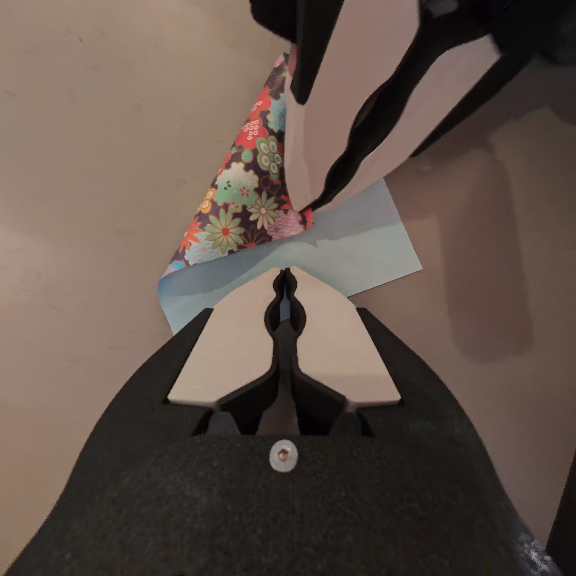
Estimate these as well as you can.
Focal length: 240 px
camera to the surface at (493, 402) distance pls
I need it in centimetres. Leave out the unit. 13.9
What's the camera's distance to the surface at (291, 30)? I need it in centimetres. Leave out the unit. 8.3
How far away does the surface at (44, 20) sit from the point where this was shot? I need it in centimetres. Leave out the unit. 16.0
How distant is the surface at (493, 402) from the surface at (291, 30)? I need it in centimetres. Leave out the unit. 20.2
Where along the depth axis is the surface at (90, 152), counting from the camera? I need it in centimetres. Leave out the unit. 15.2
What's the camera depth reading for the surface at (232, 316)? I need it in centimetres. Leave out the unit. 9.0
